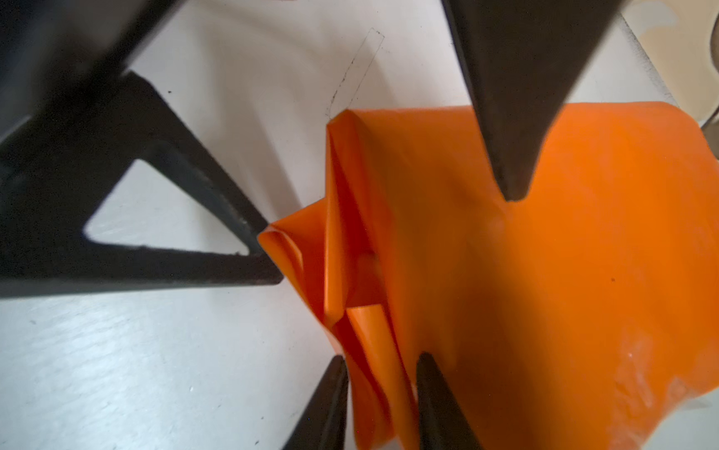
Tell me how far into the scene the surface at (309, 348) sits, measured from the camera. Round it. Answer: 15 cm
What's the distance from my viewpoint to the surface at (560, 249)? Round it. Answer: 12 cm
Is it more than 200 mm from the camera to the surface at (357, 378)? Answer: No
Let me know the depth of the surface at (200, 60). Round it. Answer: 17 cm
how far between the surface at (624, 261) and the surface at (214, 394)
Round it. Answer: 20 cm
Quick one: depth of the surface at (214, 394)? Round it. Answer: 13 cm
